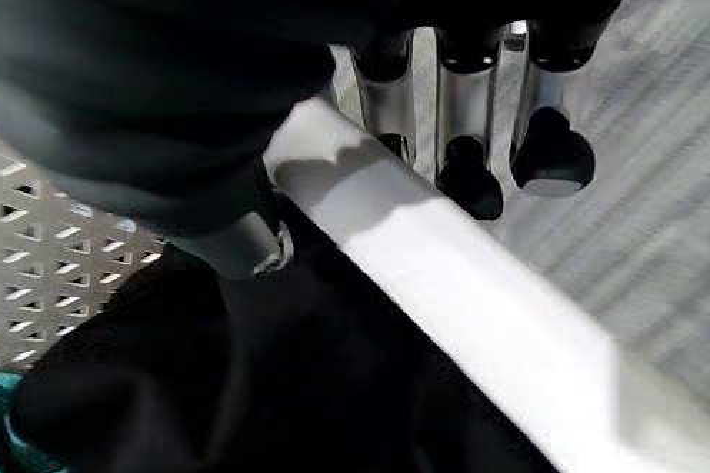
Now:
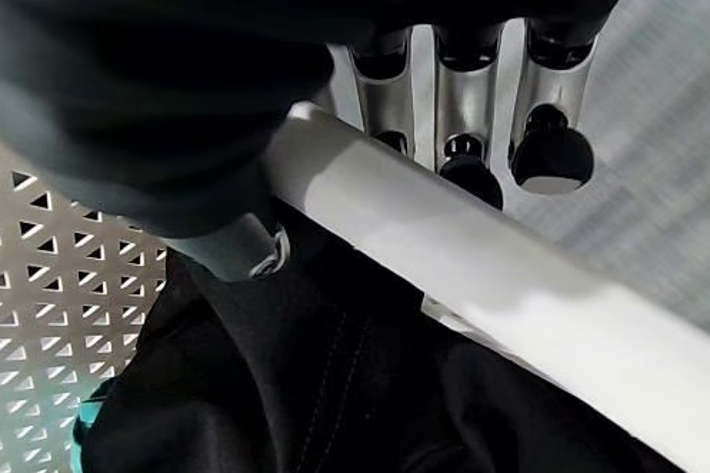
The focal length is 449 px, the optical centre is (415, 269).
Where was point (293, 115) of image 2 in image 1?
on the gripper
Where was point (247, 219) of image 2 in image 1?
on the gripper
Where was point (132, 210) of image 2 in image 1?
on the gripper
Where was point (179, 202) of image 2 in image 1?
on the gripper
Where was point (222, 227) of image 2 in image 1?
on the gripper
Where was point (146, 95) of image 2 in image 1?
on the gripper
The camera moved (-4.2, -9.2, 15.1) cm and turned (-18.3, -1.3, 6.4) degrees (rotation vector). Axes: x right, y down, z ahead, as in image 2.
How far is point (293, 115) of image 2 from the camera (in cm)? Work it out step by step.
Same point in image 1: it moves with the camera, so can't triangulate
Depth by eye ≈ 10.0 cm
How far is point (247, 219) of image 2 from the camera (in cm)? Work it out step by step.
Same point in image 1: it moves with the camera, so can't triangulate
Depth by eye ≈ 8.7 cm
